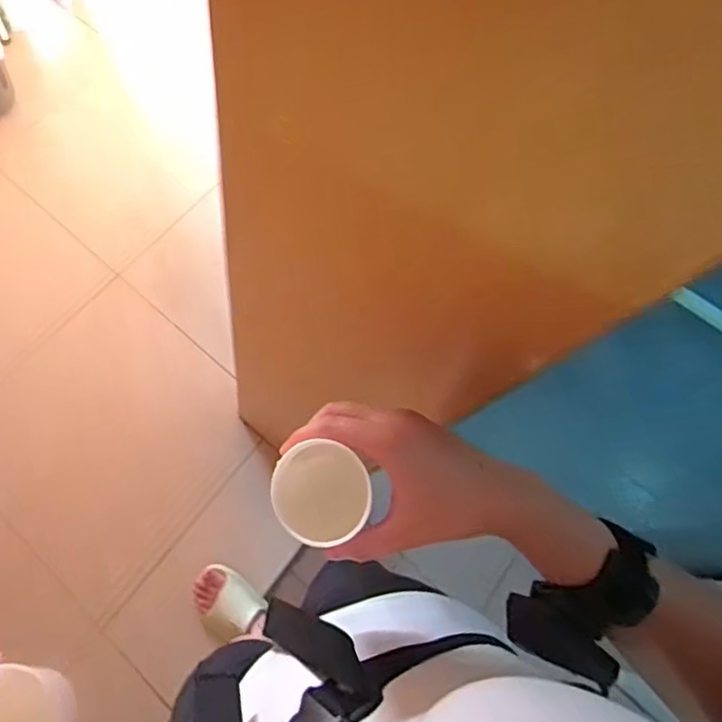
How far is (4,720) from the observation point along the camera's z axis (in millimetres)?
317

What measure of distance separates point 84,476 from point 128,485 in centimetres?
10.6

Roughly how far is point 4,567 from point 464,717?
1234mm

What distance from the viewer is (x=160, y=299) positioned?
58.83 inches

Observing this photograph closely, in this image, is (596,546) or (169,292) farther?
(169,292)

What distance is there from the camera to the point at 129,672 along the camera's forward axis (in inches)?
47.32

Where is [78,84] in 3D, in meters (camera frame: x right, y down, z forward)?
(-0.881, -0.861, 1.528)

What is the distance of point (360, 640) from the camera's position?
0.47 meters

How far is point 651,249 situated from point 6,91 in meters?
1.80

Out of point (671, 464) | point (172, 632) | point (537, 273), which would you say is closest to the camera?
point (537, 273)

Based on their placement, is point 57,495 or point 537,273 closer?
point 537,273

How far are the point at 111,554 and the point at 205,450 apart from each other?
290 millimetres

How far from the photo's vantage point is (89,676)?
3.886ft

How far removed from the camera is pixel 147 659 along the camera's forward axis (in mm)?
1214

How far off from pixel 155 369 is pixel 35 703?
1.14m

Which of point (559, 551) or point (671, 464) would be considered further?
point (671, 464)

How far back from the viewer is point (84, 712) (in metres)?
1.18

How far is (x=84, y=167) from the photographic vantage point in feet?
5.39

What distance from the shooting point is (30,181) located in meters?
1.61

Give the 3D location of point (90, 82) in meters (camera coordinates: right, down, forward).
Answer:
(-0.846, -0.868, 1.536)

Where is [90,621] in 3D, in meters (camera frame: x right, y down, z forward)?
(-0.573, 0.526, 1.204)

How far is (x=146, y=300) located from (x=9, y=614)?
0.76 m

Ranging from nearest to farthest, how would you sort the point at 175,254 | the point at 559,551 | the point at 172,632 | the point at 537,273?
the point at 537,273, the point at 559,551, the point at 172,632, the point at 175,254
